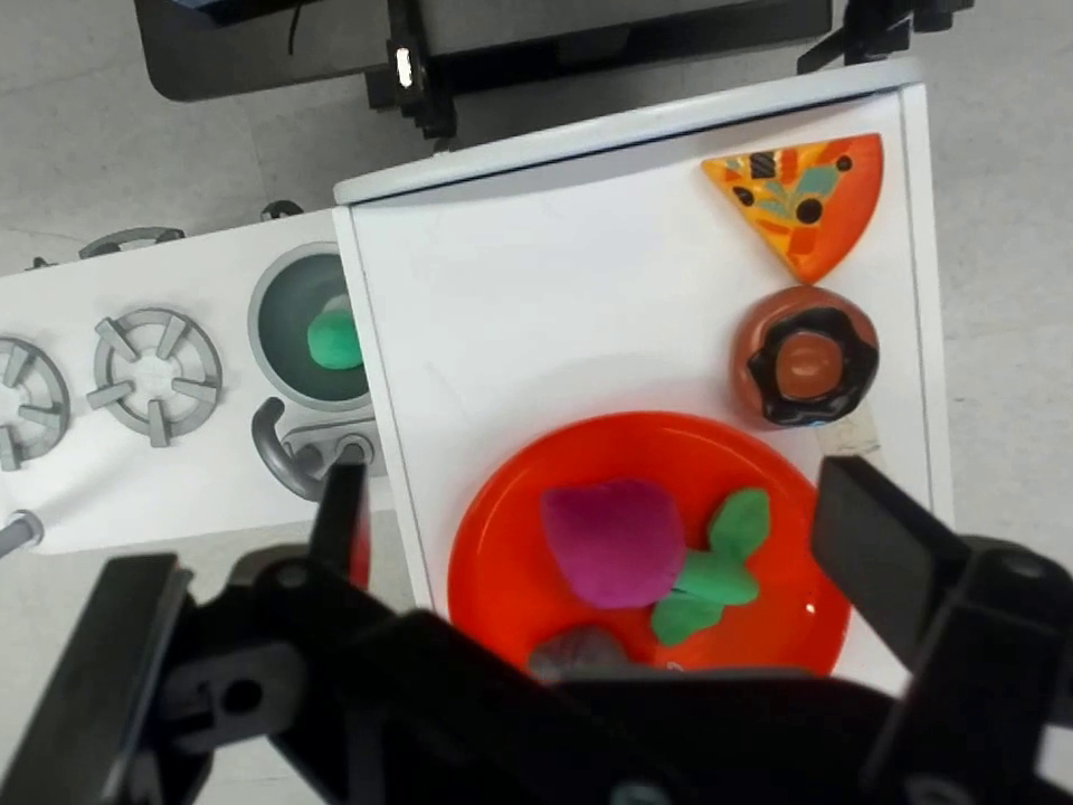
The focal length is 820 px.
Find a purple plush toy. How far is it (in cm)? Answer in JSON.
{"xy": [616, 541], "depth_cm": 35.5}
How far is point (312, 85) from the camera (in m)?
1.147
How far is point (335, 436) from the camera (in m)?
0.801
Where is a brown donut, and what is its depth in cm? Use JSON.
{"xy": [809, 363], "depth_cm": 34.3}
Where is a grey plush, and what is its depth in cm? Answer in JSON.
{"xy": [581, 652], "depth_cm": 37.9}
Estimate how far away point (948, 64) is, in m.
1.017
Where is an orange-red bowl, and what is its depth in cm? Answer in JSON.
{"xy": [493, 493], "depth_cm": 38.7}
